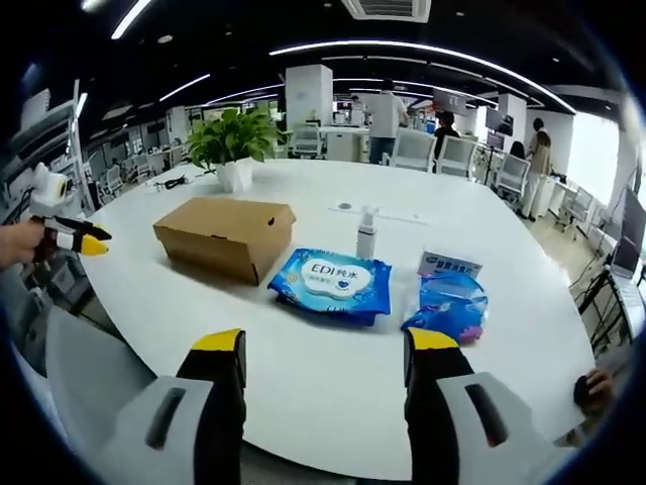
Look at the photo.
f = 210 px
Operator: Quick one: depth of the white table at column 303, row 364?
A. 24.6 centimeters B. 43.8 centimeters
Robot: A
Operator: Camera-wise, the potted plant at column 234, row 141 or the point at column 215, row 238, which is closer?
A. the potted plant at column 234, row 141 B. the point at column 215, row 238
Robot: B
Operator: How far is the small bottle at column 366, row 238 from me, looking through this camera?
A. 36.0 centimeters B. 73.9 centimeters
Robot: A
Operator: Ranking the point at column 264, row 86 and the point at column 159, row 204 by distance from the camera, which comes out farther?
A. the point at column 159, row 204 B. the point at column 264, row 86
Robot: B
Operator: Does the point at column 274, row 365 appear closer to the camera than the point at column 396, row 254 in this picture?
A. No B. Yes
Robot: B
